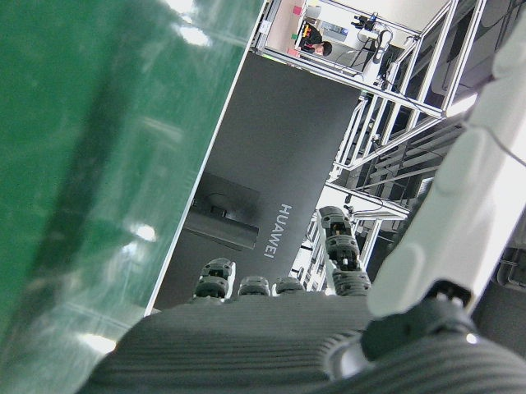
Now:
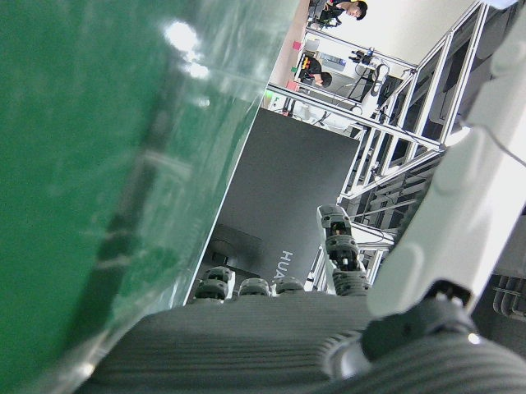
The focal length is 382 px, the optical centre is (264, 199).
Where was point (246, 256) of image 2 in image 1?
[245, 210]
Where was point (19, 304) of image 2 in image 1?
out of view
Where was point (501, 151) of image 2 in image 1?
moved
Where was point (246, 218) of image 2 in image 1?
[245, 171]
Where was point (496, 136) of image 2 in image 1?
moved
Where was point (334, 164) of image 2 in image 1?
[334, 114]
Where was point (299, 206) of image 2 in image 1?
[298, 158]
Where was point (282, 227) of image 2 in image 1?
[281, 180]
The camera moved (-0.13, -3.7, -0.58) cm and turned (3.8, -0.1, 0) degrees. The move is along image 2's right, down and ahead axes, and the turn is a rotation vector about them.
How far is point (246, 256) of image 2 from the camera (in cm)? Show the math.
Same point in image 1: (245, 210)
Lens distortion: small
Without the rotation = (245, 210) rotated by (-3.8, 0.1, 0) degrees = (246, 235)
Disparity in y = 235 - 256 = -21 px
Pixels from centre = 235 - 199 = 36 px
Depth = (focal length * move down - pixels from centre * move ahead) / disparity = (382 * (-3.7) - 36 * (-0.58)) / (-21) = (-1413.4 - (-20.88)) / (-21) = -1392.52 / (-21) = 66.3 cm
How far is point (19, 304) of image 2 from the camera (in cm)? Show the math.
Same point in image 1: out of view, so can't triangulate
Depth by eye ~ 6.2 cm
